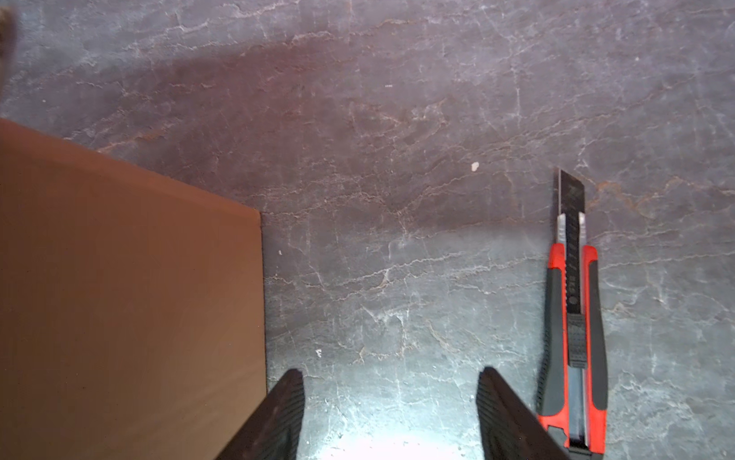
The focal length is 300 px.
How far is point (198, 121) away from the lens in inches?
11.26

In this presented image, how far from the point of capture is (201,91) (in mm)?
290

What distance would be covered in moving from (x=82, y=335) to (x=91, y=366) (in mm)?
11

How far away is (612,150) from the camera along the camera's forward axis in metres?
0.22

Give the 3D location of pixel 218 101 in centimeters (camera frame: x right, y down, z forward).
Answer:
(-13.6, -11.1, 28.5)

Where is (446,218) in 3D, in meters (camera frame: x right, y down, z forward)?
(0.063, -0.009, 0.234)

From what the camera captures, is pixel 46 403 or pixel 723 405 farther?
pixel 723 405

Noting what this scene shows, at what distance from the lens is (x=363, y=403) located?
23.1 centimetres

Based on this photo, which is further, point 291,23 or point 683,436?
point 291,23

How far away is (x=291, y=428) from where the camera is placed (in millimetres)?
92

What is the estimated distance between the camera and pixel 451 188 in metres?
0.24

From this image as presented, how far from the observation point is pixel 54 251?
10.4cm

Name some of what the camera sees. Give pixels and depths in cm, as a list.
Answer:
- red-and-black utility knife (574, 326): 19.6 cm

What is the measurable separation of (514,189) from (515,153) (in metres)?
0.03

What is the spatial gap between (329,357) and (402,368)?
56 mm

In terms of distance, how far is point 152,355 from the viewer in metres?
0.14

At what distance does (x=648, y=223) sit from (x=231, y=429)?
0.31 metres

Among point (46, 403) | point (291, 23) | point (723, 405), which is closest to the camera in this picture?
point (46, 403)
